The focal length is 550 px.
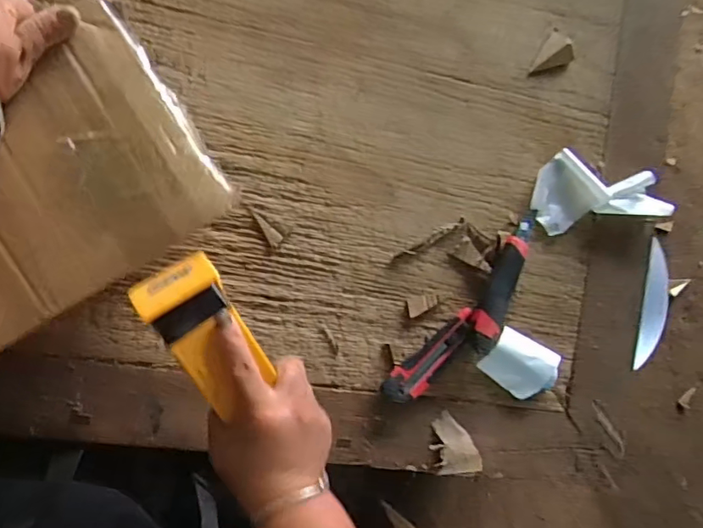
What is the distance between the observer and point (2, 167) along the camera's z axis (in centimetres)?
39.2

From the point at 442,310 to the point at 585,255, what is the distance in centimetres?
19.0

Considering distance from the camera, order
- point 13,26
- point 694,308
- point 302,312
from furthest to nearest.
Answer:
point 694,308 > point 302,312 > point 13,26

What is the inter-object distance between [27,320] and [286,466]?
216 millimetres

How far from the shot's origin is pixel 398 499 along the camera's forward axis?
1.324 m

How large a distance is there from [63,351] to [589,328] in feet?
1.953

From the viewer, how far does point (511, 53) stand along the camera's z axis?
2.122 ft

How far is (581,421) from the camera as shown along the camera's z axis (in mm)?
659

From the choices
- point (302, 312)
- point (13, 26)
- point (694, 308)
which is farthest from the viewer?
point (694, 308)

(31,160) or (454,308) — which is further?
(454,308)

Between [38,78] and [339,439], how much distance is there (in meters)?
0.446

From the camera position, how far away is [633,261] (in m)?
0.656

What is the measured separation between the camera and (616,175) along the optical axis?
66.4cm

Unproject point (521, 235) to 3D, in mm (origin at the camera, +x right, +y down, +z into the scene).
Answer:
(197, -32, 639)

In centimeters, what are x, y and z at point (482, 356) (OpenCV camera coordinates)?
(15.1, 10.7, 63.2)

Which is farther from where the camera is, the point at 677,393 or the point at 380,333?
the point at 677,393

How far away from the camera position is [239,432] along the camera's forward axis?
0.410m

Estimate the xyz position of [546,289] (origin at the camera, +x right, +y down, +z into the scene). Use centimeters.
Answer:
(23.0, 3.0, 64.9)

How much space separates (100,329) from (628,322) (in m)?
0.608

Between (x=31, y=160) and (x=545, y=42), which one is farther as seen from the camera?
(x=545, y=42)

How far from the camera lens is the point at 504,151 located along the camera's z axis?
0.646 m

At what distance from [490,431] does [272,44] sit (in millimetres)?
503

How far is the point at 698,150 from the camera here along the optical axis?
1331 mm
